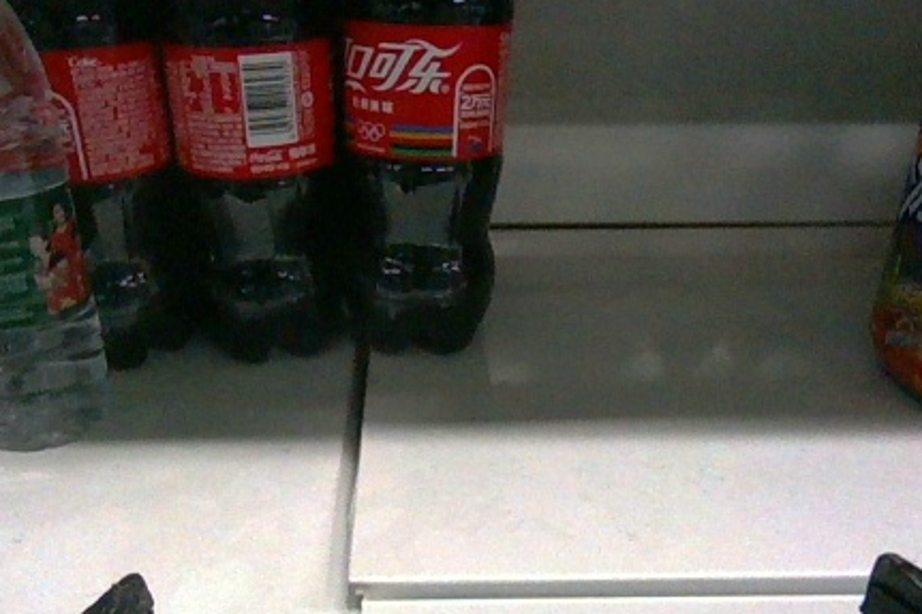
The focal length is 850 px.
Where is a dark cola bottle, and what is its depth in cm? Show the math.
Position in the image: (249, 20)
Edge pixels: (172, 116), (335, 114)
Size in the image = sqrt((335 - 172)^2 + (116 - 114)^2) = 163 px
Physical size ≈ 7.5 cm
Distance from the camera = focal length * physical size / size in the image = 850 * 7.5 / 163 = 39.1 cm
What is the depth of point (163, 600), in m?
0.30
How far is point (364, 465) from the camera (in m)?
0.35
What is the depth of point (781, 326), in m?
0.48
